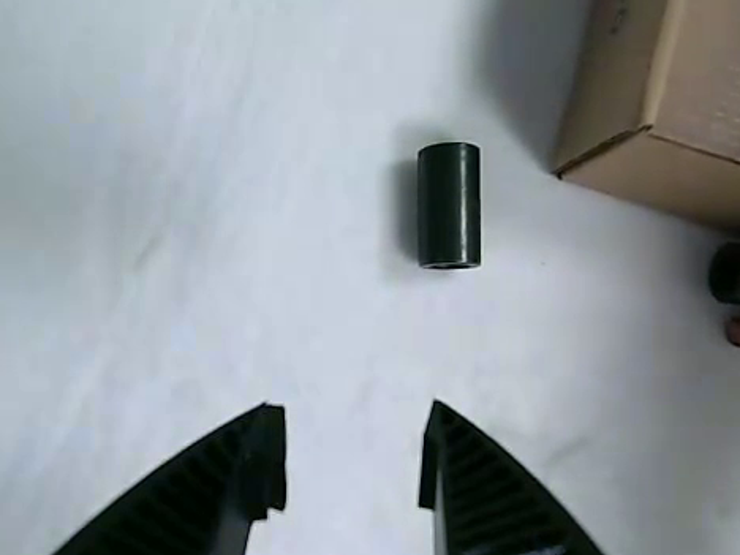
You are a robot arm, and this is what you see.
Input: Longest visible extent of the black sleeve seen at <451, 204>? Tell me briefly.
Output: It's about 3.7 centimetres long.
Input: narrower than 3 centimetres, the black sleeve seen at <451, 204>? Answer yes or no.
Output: Yes.
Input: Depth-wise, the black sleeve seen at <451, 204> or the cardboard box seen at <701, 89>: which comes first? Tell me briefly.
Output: The black sleeve, by the look of it.
